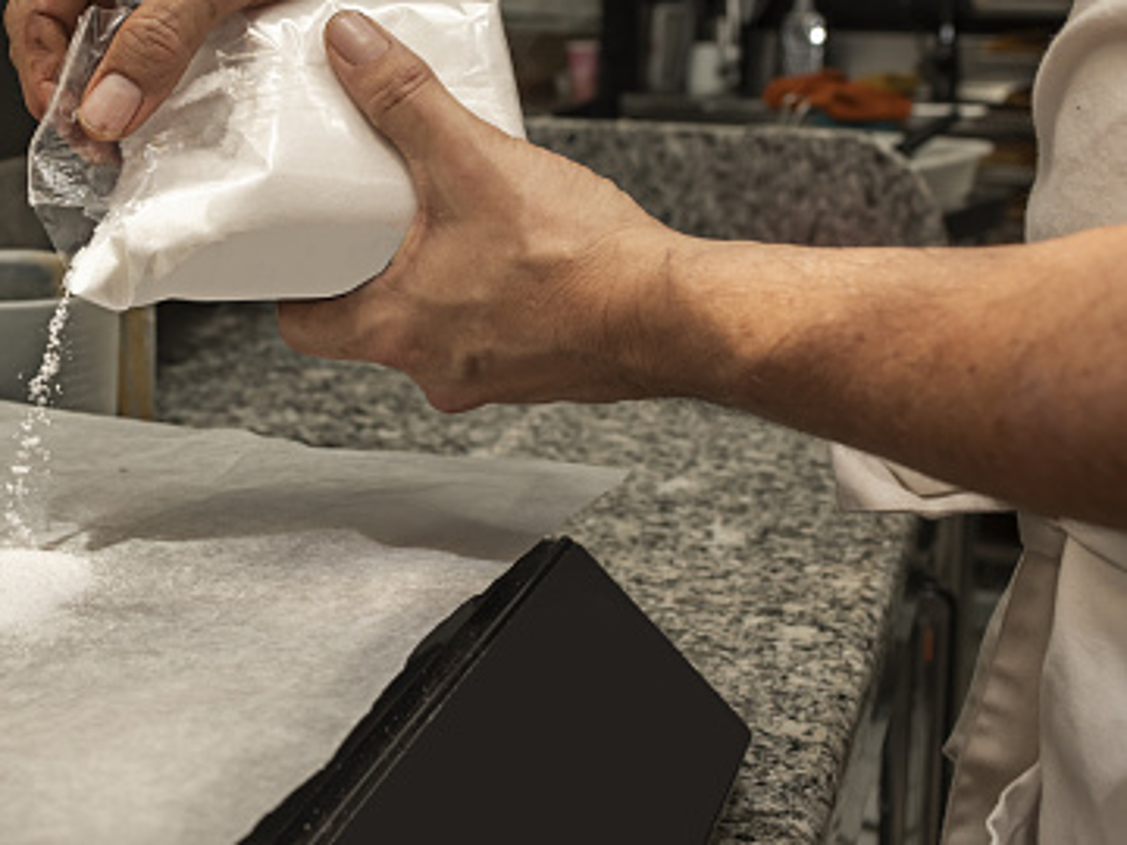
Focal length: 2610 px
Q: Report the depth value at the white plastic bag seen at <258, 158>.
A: approximately 1093mm
